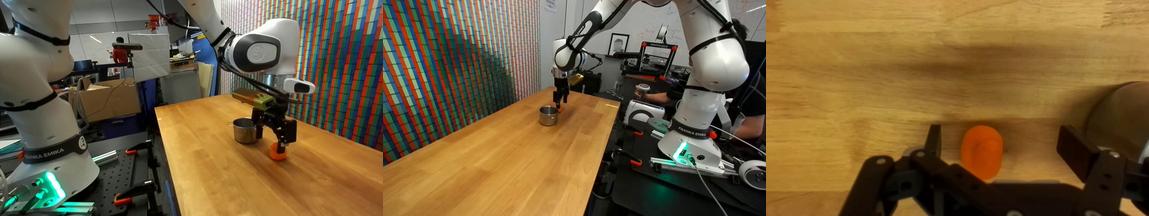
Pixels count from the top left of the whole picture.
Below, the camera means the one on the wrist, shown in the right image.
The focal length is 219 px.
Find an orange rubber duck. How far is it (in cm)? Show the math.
Location: (982, 150)
Opposite edges: (960, 150), (1002, 155)
Apparent size = √((1002 - 960)² + (155 - 150)²) = 42 px
Physical size ≈ 3.5 cm
Depth = focal length · physical size / apparent size = 219 · 3.5 / 42 = 18.2 cm
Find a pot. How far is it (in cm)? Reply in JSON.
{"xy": [1119, 119], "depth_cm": 16.2}
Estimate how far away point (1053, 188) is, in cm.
9.3
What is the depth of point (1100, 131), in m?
0.18
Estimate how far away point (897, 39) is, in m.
0.19
